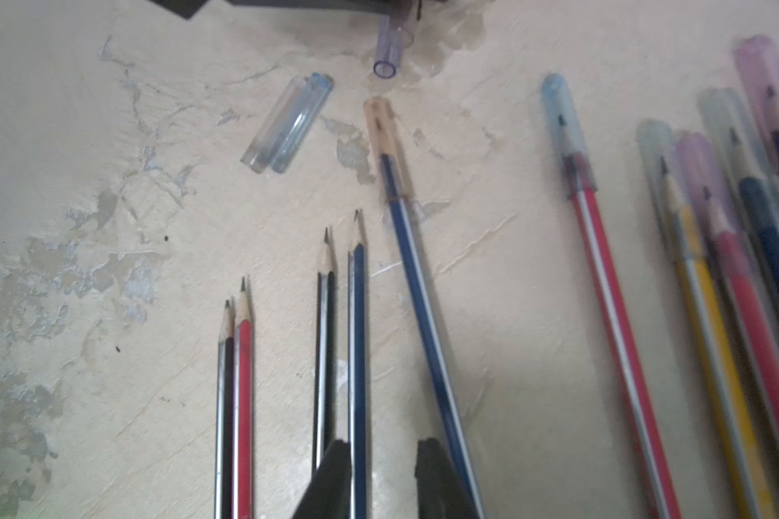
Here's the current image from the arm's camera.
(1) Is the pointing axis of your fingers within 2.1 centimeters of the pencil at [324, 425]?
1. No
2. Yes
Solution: 1.
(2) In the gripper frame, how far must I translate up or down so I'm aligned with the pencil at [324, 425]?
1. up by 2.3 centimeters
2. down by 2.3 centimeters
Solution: 2.
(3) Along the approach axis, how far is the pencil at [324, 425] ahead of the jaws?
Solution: 3.2 centimeters.
